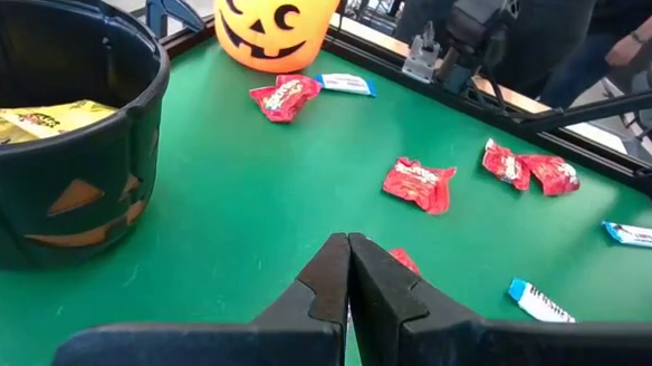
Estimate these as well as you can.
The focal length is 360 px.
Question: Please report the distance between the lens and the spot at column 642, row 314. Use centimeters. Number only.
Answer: 39.2

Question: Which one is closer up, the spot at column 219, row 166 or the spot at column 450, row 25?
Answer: spot at column 219, row 166

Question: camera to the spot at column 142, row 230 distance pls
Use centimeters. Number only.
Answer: 29.2

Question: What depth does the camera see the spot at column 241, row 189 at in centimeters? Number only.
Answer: 35.3

